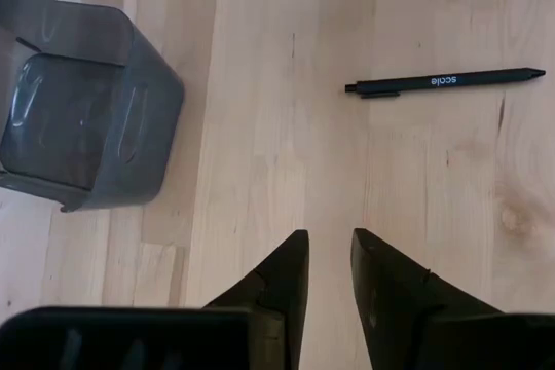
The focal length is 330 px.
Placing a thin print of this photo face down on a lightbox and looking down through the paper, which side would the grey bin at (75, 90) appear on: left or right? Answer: Right
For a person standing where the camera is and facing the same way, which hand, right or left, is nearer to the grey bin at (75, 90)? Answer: Left
